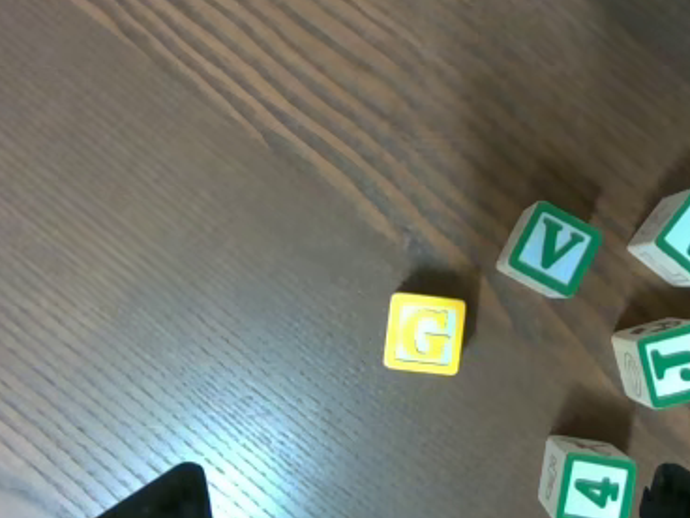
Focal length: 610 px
### Does nudging the yellow block at (424, 338) on its left side, as the camera sees it, move it closer or farther, relative to the green-lettered block at (554, 244)?
Closer

### Is pulling the green-lettered block at (554, 244) to the right in the photo a way to move it away from the yellow block at (424, 338)?
Yes

### Compared with the spot now at the image centre, does the green-lettered cube at (587, 481) slip out of the picture earlier or later when the camera turns right?
Later

### To tow the green-lettered cube at (587, 481) toward the nearer side edge of the picture, do you pull it left?
No

